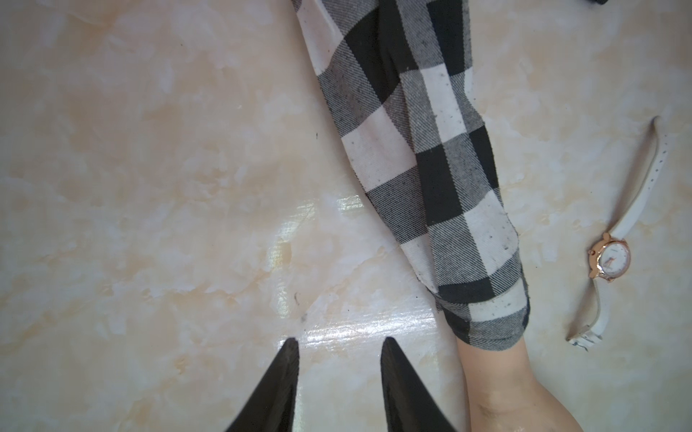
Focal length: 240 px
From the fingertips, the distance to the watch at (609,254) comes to 25 cm.
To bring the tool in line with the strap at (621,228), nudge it right.
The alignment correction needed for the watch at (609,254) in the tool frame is 22 cm right and 3 cm down.
